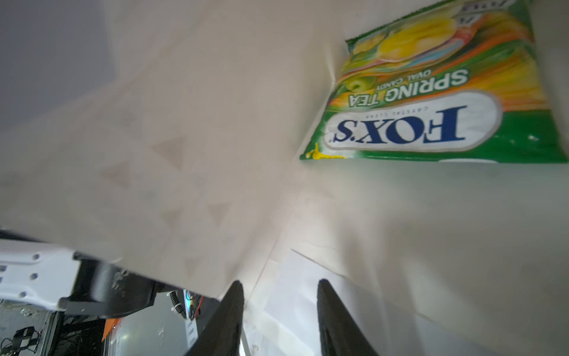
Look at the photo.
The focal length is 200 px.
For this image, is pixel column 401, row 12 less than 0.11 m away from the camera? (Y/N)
N
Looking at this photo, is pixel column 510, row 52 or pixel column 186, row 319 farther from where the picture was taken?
Pixel column 186, row 319
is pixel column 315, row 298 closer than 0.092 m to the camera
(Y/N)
N
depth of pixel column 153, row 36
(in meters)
~0.087 m
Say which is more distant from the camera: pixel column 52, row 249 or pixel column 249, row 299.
Pixel column 52, row 249
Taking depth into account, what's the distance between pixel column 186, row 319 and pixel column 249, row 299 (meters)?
~0.270 m
